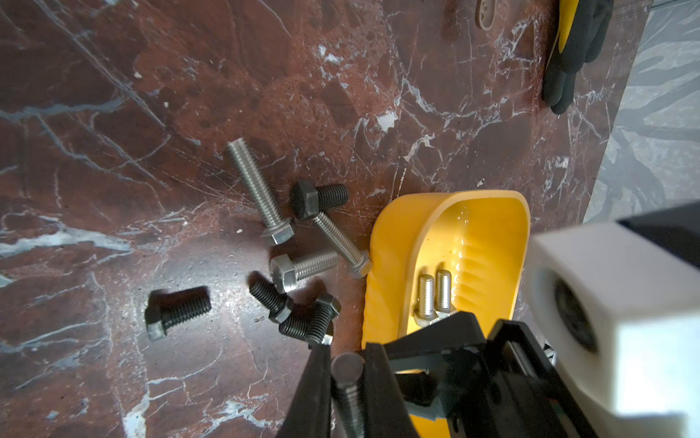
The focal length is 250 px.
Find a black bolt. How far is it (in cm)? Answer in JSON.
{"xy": [312, 199], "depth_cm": 16.2}
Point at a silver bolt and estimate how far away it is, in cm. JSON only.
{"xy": [358, 257], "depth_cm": 20.3}
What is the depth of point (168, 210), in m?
0.142
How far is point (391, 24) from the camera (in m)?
0.190
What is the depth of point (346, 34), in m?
0.174
